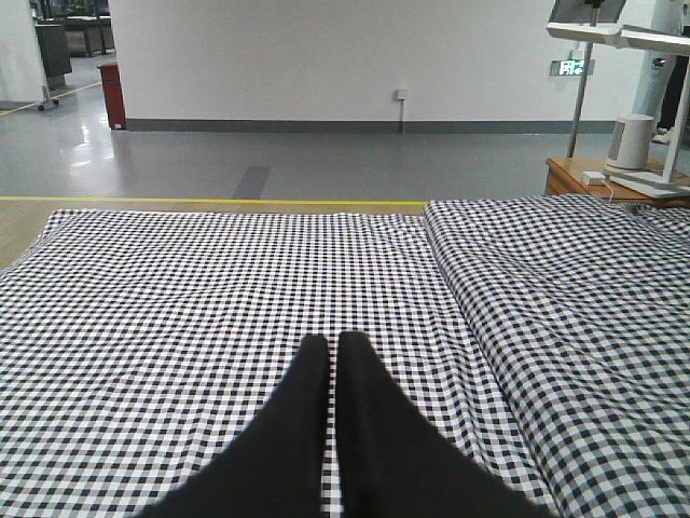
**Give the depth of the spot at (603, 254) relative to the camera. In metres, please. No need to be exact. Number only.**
1.05

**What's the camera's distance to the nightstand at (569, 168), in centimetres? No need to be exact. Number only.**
189

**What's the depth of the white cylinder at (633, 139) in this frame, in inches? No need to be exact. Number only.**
71

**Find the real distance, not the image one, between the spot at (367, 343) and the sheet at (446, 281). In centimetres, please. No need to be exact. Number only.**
103

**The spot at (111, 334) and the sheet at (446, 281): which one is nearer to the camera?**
spot at (111, 334)

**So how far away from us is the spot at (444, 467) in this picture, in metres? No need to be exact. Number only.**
0.07

